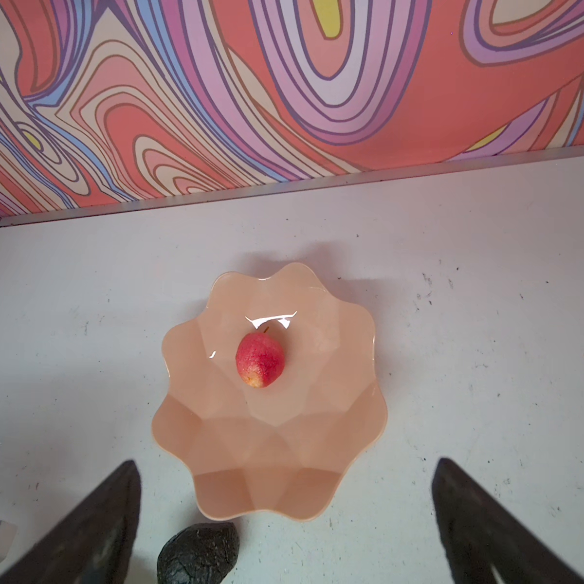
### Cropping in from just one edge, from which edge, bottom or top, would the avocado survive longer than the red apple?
Top.

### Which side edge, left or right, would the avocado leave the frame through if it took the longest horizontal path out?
Right.

